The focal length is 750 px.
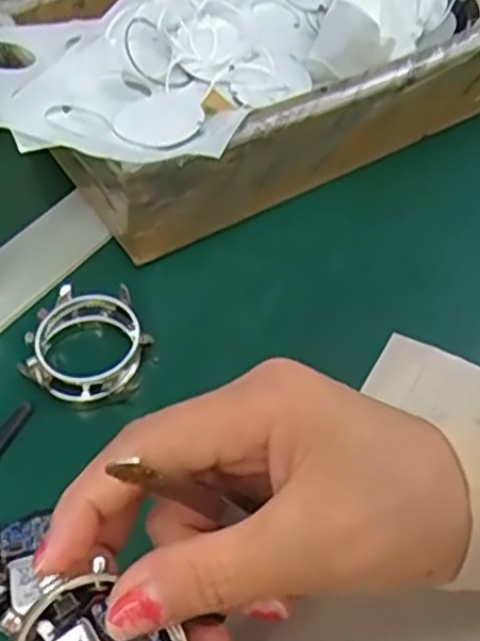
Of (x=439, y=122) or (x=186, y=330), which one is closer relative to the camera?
(x=186, y=330)

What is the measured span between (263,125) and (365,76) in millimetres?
65

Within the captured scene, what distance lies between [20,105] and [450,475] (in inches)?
9.93

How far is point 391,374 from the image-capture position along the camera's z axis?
324 mm

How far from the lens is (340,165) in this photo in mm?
397

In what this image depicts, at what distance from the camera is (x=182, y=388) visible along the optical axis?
33.9cm

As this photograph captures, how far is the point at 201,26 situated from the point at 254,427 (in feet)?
0.90

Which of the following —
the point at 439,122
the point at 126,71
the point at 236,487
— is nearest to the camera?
the point at 236,487

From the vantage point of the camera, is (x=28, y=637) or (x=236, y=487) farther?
(x=236, y=487)

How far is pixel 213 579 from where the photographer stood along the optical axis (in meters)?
0.18

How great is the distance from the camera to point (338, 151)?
1.267 ft

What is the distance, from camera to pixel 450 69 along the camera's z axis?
0.38 m

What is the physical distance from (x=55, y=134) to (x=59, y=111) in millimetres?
24

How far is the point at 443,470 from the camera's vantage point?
192mm

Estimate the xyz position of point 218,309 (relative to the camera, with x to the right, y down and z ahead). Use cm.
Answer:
(-1.0, -0.5, 36.2)

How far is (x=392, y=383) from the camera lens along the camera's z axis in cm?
32.2

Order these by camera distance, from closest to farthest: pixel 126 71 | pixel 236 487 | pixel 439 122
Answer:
pixel 236 487 < pixel 126 71 < pixel 439 122

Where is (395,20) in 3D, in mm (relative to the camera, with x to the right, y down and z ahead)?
(83, -159, 397)

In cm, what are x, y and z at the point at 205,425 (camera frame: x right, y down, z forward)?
(-0.9, 2.6, 18.8)

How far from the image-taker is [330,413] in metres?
0.19

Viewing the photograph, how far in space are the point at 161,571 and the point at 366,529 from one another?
51mm

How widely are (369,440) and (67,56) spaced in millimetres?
281

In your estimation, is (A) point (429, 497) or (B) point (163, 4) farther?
(B) point (163, 4)
